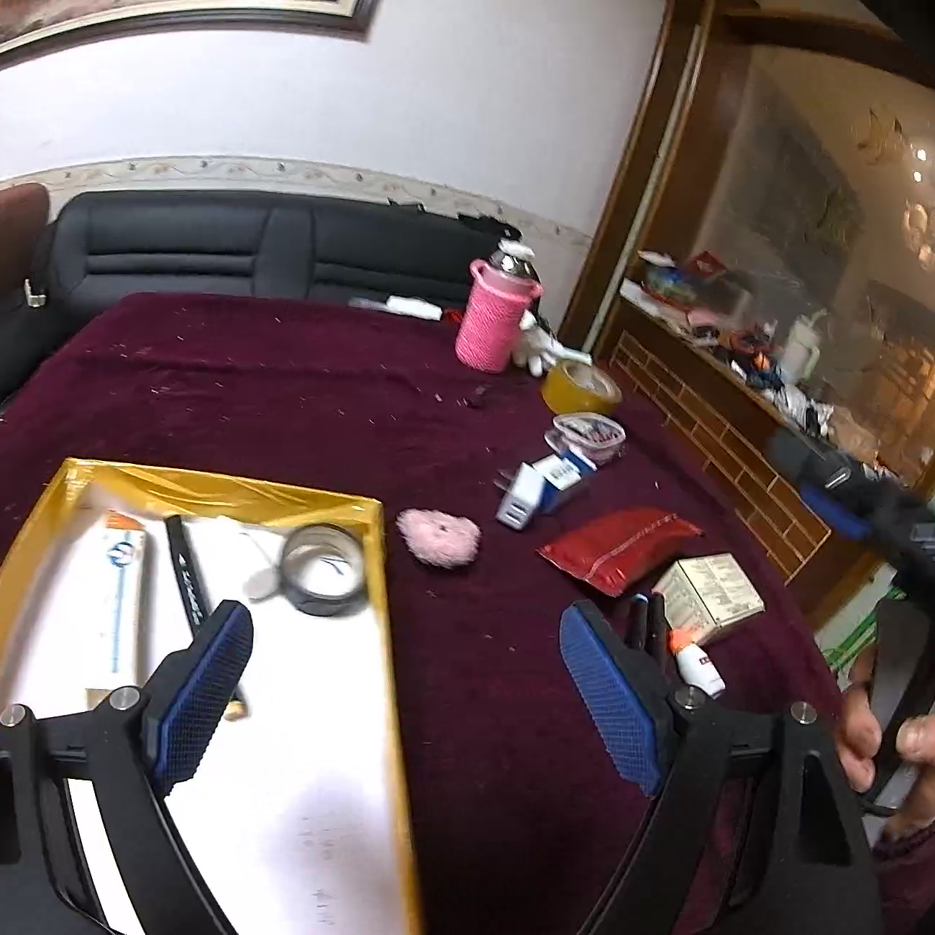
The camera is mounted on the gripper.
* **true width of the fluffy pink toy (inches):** 1.4
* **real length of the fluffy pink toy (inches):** 2.2
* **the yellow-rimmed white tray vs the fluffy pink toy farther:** fluffy pink toy
